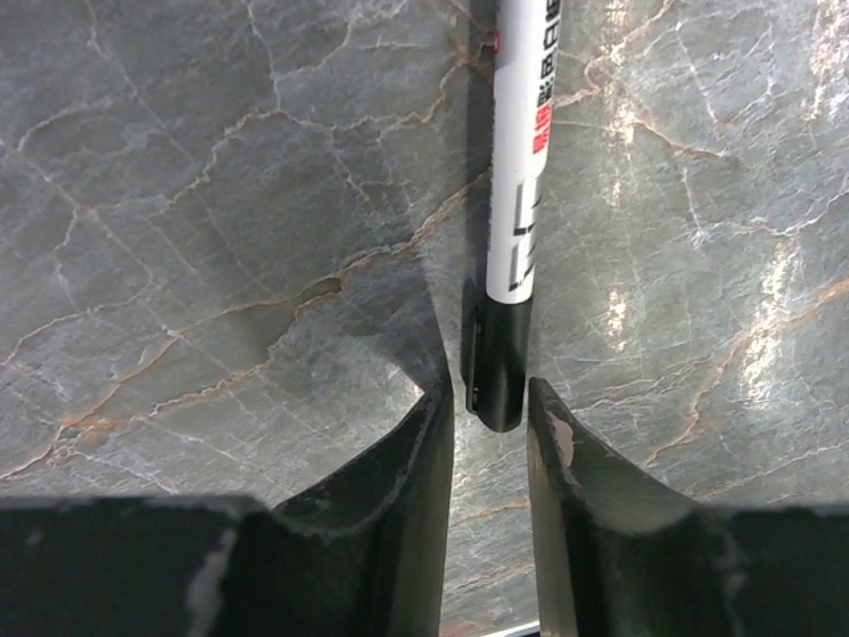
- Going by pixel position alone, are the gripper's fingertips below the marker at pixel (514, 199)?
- Yes.
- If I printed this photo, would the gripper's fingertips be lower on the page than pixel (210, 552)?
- No.
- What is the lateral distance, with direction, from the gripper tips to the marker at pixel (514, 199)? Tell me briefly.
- From here, 5 mm to the right.
